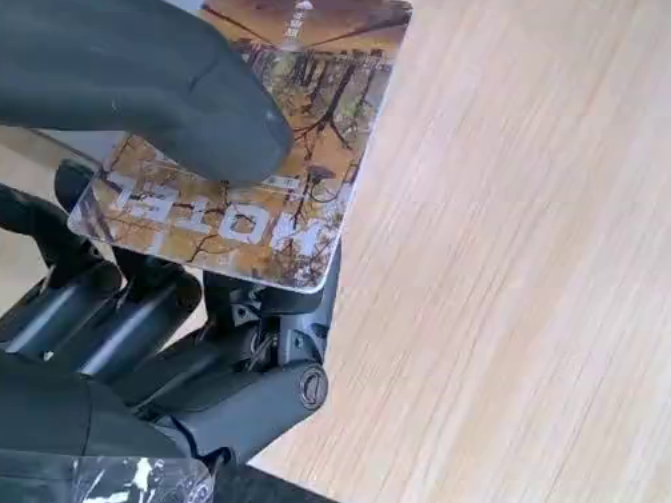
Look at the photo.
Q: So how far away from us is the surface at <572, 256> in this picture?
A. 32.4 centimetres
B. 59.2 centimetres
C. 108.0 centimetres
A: A
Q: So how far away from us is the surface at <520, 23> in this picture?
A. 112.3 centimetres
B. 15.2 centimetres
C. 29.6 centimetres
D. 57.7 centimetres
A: C
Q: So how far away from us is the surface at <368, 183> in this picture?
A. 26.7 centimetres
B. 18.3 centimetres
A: A
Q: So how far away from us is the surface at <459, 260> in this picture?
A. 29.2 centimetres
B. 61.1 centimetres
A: A
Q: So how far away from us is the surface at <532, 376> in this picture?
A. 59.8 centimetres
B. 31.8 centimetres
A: B
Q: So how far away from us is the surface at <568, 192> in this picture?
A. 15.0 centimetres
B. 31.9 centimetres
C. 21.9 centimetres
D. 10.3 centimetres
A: B
